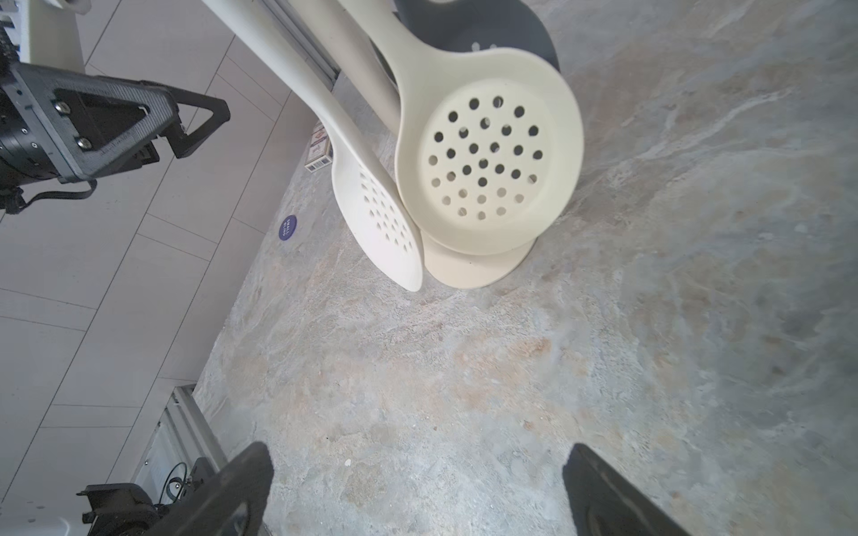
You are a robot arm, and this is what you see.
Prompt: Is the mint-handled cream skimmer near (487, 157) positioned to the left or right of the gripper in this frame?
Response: right

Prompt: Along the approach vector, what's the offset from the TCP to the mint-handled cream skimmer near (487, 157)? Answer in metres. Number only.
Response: 0.135

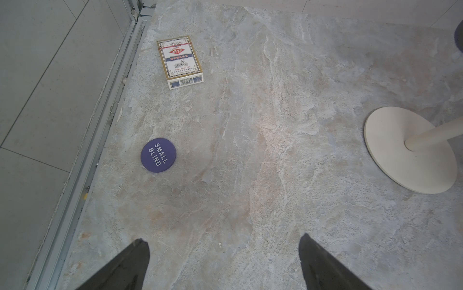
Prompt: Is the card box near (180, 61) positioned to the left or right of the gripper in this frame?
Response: left

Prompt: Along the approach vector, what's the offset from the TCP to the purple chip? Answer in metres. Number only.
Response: 0.134

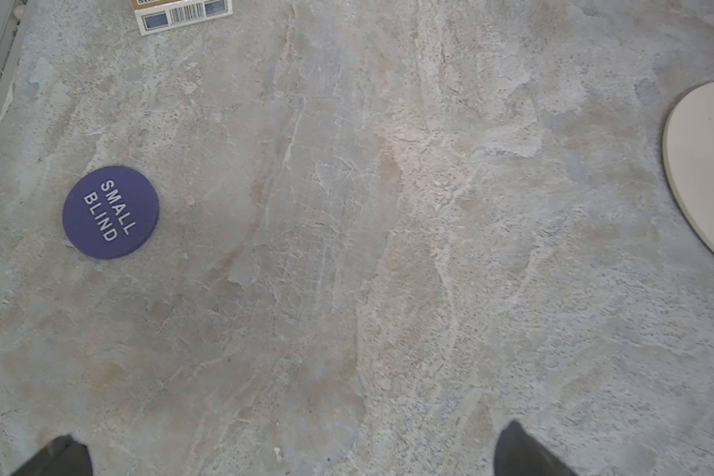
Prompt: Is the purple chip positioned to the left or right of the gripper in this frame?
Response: left

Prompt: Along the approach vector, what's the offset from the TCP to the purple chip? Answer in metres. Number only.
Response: 0.133

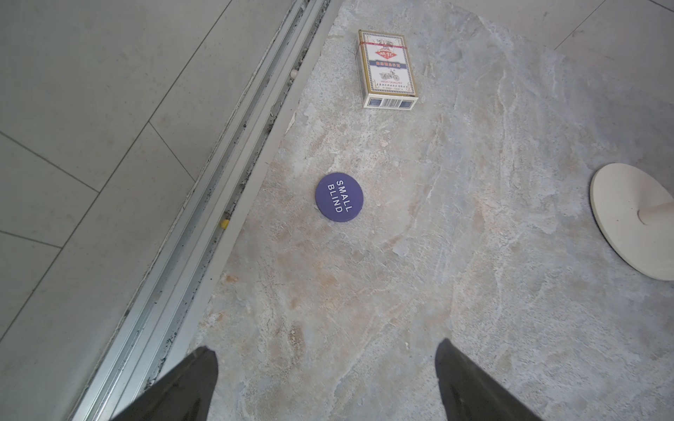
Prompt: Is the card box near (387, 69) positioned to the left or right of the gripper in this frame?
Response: right

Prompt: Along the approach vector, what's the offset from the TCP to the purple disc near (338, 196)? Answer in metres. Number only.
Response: 0.148

